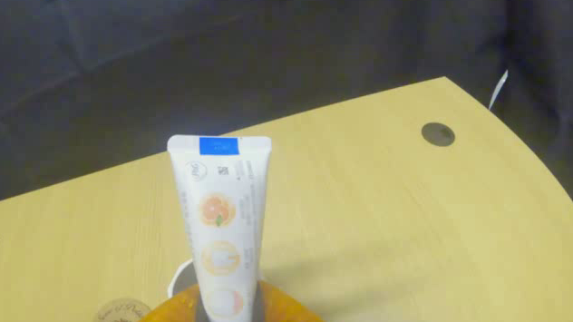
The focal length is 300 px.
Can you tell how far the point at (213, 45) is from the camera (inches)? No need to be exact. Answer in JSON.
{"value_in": 17}

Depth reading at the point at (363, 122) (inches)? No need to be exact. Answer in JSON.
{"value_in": 19}

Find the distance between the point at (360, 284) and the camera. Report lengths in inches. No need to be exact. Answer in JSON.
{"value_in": 11}

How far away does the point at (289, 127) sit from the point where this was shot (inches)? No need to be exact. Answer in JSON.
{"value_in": 19}

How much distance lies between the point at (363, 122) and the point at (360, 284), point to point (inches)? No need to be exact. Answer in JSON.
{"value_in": 12}

